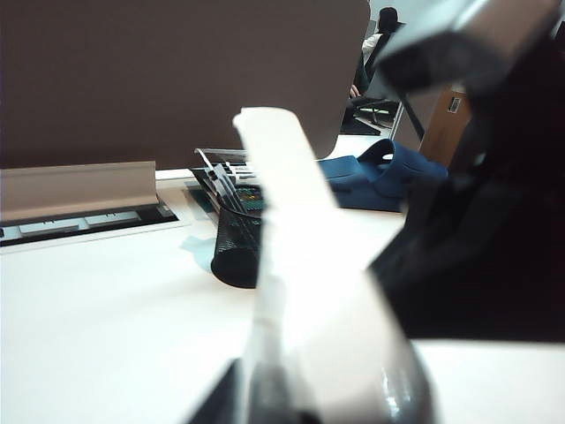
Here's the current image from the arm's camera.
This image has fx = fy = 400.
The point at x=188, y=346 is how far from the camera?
It's about 0.390 meters away.

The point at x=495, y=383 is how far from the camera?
It's about 0.422 meters away.

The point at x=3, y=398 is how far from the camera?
It's about 0.311 meters away.

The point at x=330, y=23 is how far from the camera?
It's about 0.737 meters away.

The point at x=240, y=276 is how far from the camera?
It's about 0.487 meters away.

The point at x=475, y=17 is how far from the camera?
It's about 0.134 meters away.

